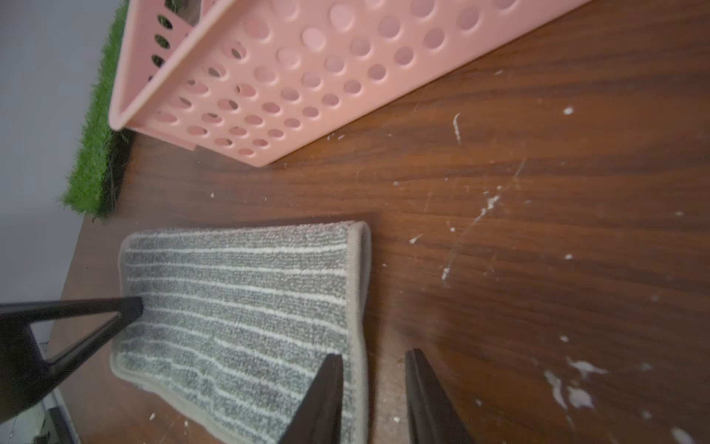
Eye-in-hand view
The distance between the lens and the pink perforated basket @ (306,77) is 124 mm.
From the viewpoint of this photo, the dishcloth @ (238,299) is 172 mm away.
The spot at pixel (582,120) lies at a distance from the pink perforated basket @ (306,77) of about 121 mm.
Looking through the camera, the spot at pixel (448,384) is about 107 mm away.
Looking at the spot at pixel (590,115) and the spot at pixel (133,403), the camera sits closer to the spot at pixel (590,115).
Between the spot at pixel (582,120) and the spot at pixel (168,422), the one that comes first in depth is the spot at pixel (582,120).
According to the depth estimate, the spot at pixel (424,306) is 118 mm from the camera.
